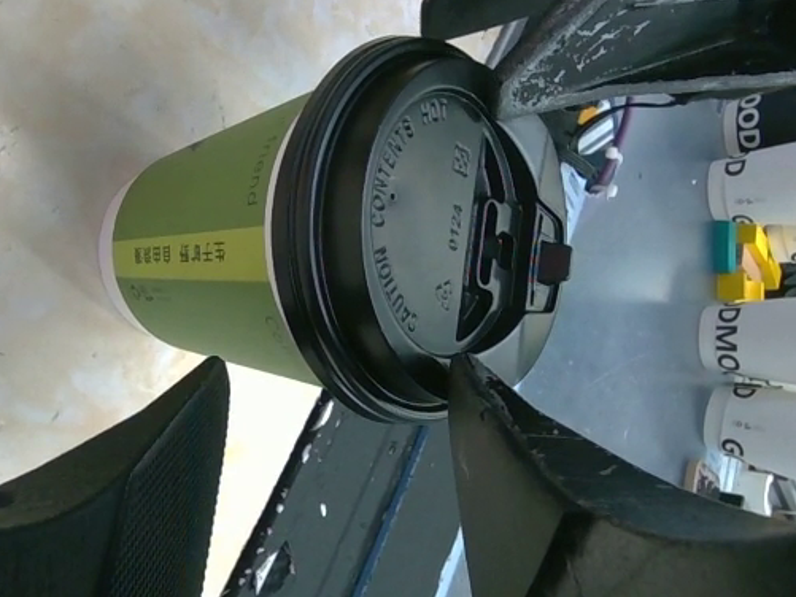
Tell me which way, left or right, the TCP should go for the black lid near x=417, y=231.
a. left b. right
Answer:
b
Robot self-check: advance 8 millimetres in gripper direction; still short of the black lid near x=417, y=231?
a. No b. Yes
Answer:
b
